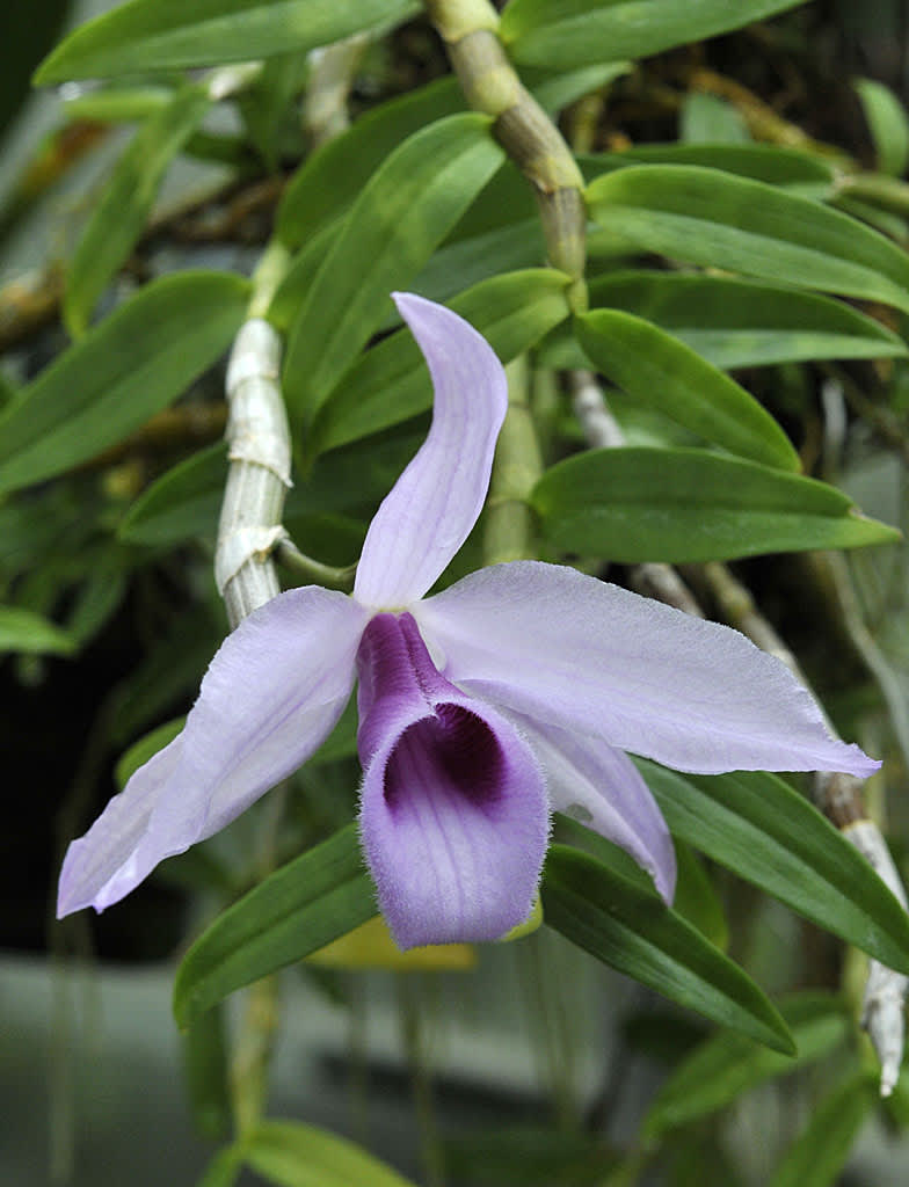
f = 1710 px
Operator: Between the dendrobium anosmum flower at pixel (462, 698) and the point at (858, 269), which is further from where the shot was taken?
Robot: The point at (858, 269)
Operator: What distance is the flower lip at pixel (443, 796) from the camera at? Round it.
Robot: Approx. 18 centimetres
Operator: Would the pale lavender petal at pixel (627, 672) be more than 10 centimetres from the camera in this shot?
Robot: Yes
